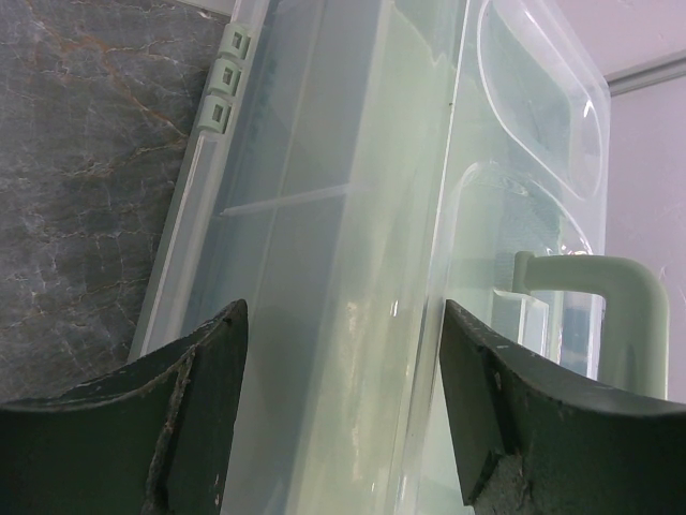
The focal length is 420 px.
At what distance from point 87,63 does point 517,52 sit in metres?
0.264

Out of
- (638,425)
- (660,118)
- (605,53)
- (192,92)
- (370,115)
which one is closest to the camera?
(638,425)

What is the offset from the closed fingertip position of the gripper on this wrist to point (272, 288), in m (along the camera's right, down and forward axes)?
(-0.026, -0.009, 0.004)

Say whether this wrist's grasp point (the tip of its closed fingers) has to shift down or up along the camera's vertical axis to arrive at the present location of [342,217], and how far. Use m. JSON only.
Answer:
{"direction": "up", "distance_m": 0.033}

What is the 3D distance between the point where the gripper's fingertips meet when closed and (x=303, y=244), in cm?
2.9

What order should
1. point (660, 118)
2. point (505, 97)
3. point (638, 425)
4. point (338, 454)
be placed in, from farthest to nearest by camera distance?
point (660, 118) > point (505, 97) > point (338, 454) > point (638, 425)

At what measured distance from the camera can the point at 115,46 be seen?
27.1 centimetres

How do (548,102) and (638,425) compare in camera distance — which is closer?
(638,425)

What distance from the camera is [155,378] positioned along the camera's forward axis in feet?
0.270

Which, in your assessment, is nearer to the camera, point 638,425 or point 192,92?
point 638,425

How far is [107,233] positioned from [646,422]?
0.288 m

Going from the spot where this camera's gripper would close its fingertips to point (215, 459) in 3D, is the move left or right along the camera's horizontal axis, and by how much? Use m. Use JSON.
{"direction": "left", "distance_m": 0.033}

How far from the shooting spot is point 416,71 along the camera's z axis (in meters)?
0.167

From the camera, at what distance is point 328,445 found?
0.125 metres

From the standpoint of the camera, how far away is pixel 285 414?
0.131m

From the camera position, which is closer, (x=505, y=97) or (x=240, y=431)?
(x=240, y=431)

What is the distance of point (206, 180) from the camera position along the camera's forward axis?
0.207 metres

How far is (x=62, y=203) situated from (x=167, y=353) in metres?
0.206

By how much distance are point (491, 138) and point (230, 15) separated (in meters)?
0.234

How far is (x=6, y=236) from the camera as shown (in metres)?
0.230

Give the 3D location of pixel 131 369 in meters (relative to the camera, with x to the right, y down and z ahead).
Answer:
(-0.046, 0.024, 0.089)

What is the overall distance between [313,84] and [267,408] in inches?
4.93

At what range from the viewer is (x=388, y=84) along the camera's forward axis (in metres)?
0.157

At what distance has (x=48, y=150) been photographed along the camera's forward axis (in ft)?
0.803

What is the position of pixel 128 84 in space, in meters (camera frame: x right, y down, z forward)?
(-0.146, -0.115, 0.275)

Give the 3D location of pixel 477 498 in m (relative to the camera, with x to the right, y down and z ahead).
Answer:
(0.032, 0.059, 0.103)

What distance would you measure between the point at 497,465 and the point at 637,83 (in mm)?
742
